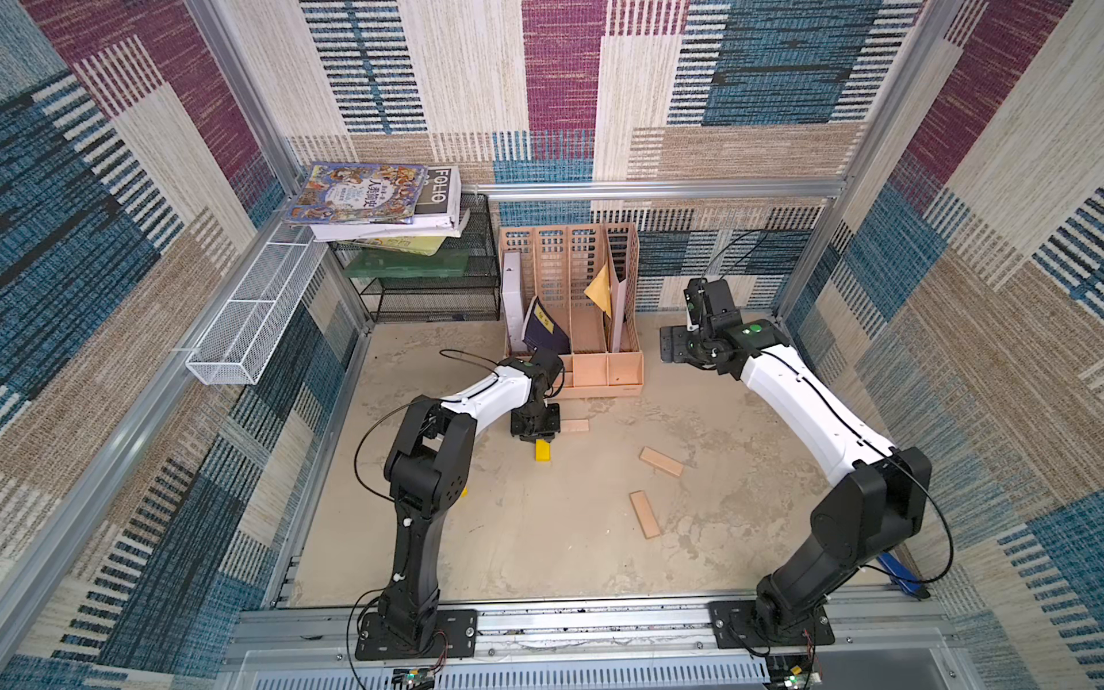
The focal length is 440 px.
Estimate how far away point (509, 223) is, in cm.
104.4
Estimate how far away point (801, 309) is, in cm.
118.5
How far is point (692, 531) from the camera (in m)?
0.859
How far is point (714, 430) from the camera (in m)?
0.997
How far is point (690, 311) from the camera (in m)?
0.678
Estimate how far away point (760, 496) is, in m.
0.902
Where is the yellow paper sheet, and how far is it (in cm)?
(598, 290), 92.3 cm
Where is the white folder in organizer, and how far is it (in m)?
(513, 289), 0.993 m
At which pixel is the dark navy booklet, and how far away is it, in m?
(539, 324), 1.050 m
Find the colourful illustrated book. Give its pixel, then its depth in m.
(342, 198), 0.819 m
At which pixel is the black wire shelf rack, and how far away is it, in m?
(477, 294), 1.029 m
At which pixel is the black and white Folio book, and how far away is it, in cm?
(439, 214), 81.0 cm
